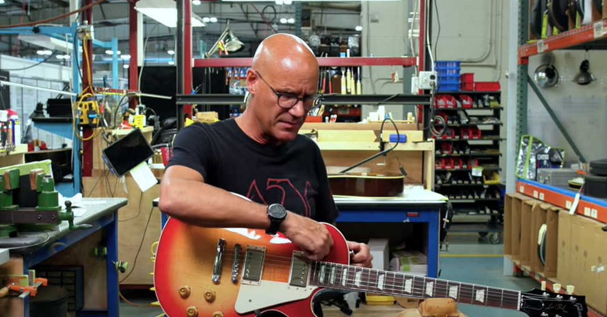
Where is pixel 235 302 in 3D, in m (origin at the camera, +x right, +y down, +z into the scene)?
(-0.17, 0.36, 1.48)

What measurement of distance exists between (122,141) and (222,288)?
1.56 m

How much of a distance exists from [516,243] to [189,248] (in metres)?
4.20

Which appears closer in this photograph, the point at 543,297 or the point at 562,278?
the point at 543,297

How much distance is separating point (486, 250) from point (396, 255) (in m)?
3.40

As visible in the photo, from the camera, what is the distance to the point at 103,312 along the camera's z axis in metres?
3.64

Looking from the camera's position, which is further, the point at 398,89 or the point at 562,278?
the point at 398,89

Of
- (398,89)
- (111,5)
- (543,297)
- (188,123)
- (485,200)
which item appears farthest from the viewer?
(111,5)

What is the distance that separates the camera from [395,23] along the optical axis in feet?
34.5

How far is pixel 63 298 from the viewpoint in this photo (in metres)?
2.90

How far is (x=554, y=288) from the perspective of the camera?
157 centimetres

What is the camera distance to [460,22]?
33.6ft

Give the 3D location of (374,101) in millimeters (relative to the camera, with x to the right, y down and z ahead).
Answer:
(446, -355, 3734)

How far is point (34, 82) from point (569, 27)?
47.5 feet

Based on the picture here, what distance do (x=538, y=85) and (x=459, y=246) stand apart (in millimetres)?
2151

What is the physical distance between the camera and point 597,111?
5.46m

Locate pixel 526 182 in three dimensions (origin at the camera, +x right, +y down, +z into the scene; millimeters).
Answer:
(1903, 208, 5077)

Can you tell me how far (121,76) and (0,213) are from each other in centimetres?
1924

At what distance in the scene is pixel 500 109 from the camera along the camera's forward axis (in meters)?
7.90

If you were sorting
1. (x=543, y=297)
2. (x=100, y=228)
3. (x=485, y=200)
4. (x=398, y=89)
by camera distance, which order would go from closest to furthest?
(x=543, y=297), (x=100, y=228), (x=485, y=200), (x=398, y=89)

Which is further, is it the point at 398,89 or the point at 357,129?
the point at 398,89

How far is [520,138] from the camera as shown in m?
5.25

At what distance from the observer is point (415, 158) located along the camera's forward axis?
3.99 metres
